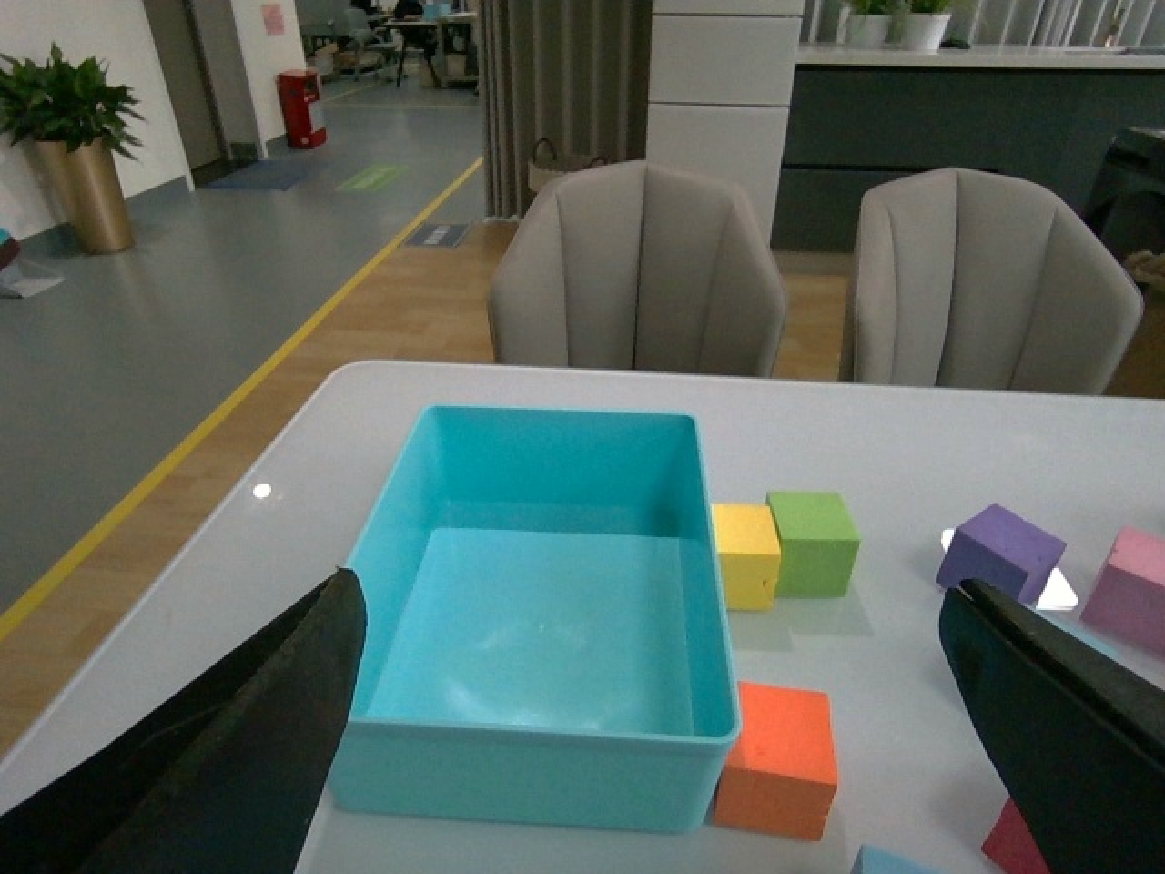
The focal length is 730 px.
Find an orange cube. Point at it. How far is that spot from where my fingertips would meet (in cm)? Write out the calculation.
Where the fingertips would meet: at (645, 600), depth ≈ 10.2 cm
Orange cube: at (778, 782), depth ≈ 39.3 cm
Forward = object depth − fingertip depth = 39.3 − 10.2 = 29.1 cm
Right of the fingertips ≈ 9.8 cm
Down from the fingertips ≈ 16.0 cm
Straight-line distance = √(forward² + right² + down²) = √(29.1² + 9.8² + 16.0²) = 34.6 cm
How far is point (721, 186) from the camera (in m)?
1.006
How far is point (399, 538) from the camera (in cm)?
56.1
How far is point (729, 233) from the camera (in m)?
1.013
